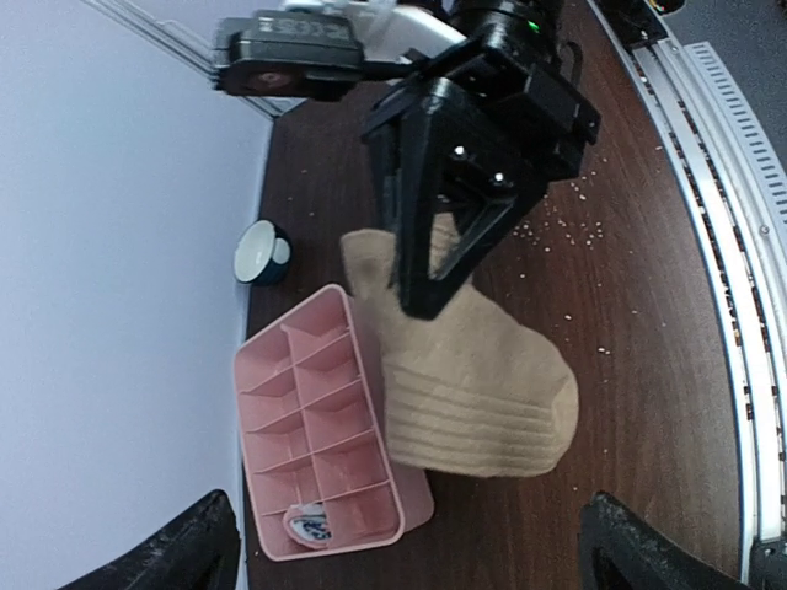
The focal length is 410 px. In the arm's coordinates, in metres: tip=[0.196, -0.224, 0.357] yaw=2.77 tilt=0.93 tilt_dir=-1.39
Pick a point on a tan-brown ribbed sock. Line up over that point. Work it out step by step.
Tan-brown ribbed sock: at (482, 402)
Where the gripper would land: (606, 455)
Offset right in the picture ≈ -0.011 m
Offset up in the picture ≈ 0.037 m
Picture right, in the arm's axes = (cos(yaw), sin(yaw)) = (cos(2.77), sin(2.77)) = (-0.932, 0.363)
Picture up, in the arm's axes = (-sin(yaw), cos(yaw)) = (-0.363, -0.932)
Move = offset right × picture right + offset up × picture up = -0.011 × (-0.932, 0.363) + 0.037 × (-0.363, -0.932) = (-0.003, -0.038) m
New position = tip + move = (0.196, -0.224) + (-0.003, -0.038) = (0.193, -0.262) m
Distance to move = √((-0.003)² + (-0.038)²) = 0.038 m
Lined up to begin with (within 0.02 m)? 0.038 ≥ 0.02, so no
